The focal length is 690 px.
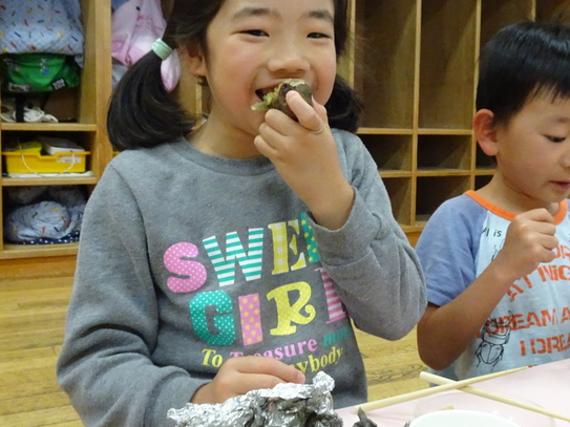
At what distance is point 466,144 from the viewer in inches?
140

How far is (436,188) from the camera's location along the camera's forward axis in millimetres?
3784

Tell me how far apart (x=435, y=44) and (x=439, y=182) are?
0.79m

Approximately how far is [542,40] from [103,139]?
2.20 meters

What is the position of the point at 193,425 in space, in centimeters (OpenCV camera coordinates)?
(-6, 13, 45)

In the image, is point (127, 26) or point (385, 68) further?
point (385, 68)

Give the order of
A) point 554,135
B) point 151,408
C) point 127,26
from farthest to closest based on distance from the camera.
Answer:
point 127,26 > point 554,135 > point 151,408

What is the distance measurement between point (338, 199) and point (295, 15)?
223 millimetres

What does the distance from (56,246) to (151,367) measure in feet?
7.50

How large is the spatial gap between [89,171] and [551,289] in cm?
229

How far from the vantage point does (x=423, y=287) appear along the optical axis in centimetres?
82

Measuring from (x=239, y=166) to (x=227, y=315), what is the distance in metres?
0.18

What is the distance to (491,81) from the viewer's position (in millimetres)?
1070

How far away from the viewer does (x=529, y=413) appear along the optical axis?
559 mm

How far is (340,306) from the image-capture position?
84 cm

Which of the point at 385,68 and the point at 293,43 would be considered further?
the point at 385,68

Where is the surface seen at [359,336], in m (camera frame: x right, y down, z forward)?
(0.23, 0.38, 2.13)

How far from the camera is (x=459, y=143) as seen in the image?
3.61m

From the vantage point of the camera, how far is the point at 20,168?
283cm

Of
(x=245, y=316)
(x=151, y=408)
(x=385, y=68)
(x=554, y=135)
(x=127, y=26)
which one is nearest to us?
(x=151, y=408)

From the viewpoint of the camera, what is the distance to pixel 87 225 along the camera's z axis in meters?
0.78

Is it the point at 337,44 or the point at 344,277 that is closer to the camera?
the point at 344,277

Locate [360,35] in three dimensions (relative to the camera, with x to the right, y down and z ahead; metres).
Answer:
(0.40, -0.93, 3.56)
